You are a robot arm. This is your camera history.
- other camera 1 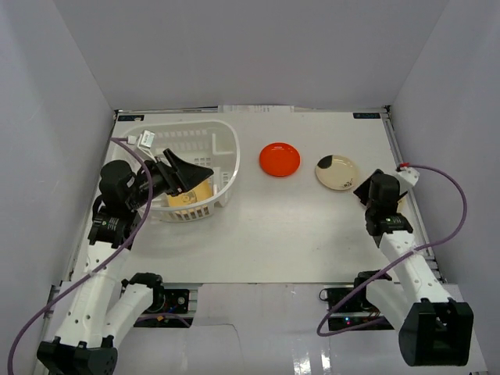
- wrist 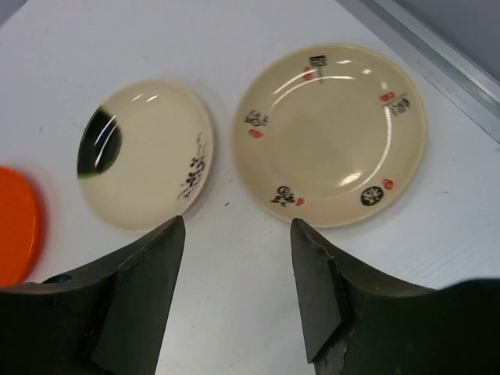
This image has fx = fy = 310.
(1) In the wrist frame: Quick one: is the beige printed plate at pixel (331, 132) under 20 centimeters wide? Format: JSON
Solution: {"estimate": true}
